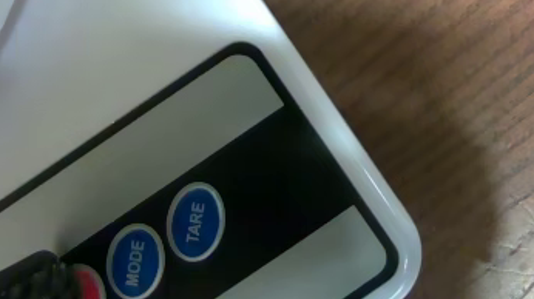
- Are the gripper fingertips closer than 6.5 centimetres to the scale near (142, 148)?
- yes
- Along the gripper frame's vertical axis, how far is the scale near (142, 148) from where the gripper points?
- up 2.3 centimetres
